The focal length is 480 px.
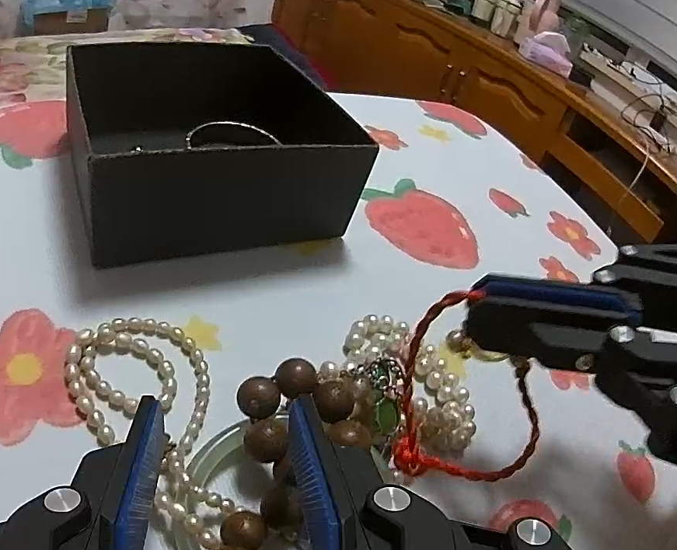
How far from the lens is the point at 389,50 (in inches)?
63.83

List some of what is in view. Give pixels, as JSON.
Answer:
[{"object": "pale green bangle", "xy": [214, 446]}]

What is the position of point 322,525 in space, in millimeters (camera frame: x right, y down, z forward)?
(-1, 45, 79)

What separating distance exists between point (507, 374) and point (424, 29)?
1.55 m

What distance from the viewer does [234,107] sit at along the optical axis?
289mm

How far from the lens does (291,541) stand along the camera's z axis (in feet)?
0.44

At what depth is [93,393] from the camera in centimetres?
14.5

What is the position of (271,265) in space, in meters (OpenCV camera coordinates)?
(-0.031, -0.004, 0.219)

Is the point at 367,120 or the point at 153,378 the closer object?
the point at 153,378

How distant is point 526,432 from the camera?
200mm

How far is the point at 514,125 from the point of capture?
1.31 m

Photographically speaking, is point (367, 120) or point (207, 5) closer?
point (367, 120)

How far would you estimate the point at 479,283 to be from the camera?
155mm

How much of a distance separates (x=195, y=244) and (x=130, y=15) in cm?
203.3

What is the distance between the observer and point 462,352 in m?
0.22

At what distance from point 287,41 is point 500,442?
1403mm

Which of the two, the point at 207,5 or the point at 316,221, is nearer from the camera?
the point at 316,221

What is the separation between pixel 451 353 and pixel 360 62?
1.76 metres
